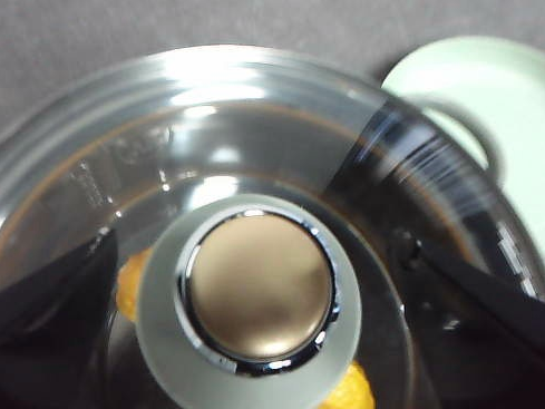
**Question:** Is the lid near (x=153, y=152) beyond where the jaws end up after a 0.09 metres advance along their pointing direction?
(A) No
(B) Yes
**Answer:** (B)

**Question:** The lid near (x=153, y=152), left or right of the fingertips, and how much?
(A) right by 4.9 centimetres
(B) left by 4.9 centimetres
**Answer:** (B)

